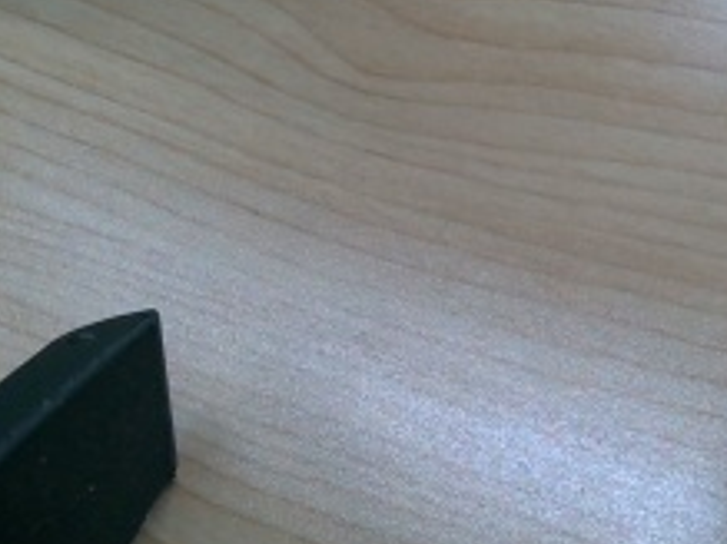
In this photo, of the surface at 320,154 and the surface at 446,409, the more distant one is the surface at 320,154.
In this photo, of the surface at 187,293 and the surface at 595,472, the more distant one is the surface at 187,293.
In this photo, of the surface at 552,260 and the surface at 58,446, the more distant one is the surface at 552,260.
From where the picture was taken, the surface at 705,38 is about 174 millimetres away.
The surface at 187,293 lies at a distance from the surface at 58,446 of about 77 millimetres.
